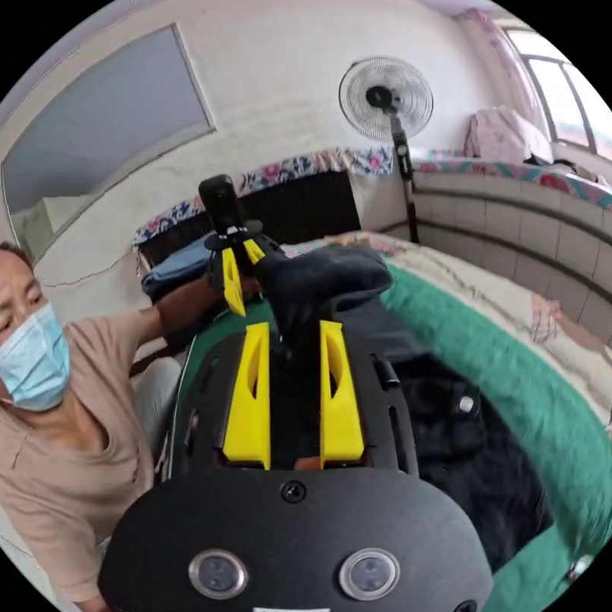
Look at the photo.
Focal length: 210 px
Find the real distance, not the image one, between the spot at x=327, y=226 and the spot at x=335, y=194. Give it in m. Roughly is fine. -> 0.19 m
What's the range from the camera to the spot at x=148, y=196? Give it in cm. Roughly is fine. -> 91 cm
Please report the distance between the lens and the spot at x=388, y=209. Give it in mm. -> 1295 mm
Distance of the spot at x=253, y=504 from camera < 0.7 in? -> no
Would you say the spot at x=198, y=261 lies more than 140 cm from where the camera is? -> no
